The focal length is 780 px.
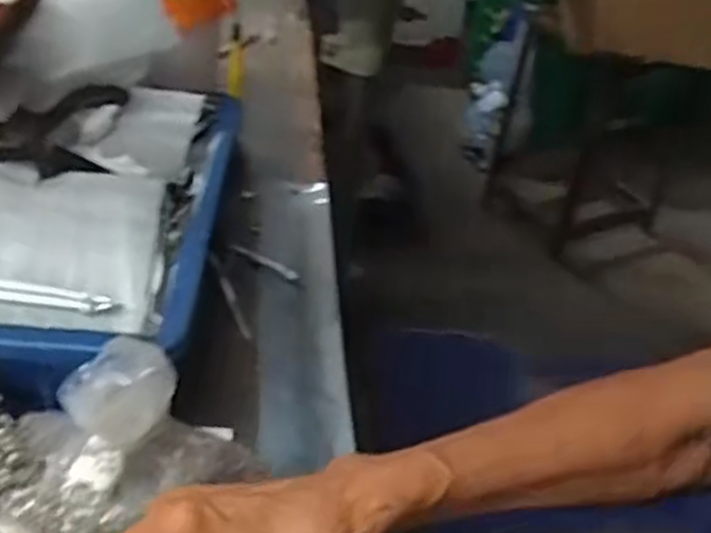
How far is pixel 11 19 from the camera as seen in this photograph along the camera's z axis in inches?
17.52

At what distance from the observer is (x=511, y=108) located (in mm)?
1942

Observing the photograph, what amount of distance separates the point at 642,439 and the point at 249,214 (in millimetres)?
355

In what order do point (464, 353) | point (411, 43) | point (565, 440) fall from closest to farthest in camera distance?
point (565, 440) → point (464, 353) → point (411, 43)

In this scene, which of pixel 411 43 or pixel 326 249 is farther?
pixel 411 43

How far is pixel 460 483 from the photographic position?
12.84 inches

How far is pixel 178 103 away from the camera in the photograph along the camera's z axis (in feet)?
1.74

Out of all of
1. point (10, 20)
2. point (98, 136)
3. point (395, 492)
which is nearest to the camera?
point (395, 492)

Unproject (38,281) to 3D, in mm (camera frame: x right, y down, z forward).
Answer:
(-163, 8, 394)

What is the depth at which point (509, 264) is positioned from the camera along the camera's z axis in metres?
1.65

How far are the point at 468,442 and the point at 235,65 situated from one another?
1.899 feet

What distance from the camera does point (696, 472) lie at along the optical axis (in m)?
0.37

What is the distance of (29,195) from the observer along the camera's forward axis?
419mm

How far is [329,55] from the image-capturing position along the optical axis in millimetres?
846

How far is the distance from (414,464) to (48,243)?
223 mm

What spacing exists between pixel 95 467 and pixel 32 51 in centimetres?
26.2

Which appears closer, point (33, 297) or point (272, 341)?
point (33, 297)

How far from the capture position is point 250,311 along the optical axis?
0.51 m

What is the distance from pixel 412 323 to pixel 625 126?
1159 mm

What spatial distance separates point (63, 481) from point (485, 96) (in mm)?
1975

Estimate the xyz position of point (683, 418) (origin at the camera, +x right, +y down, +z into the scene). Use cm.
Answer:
(14.8, 6.8, 35.9)

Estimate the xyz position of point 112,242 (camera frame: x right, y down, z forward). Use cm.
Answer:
(-12.9, -1.3, 40.8)
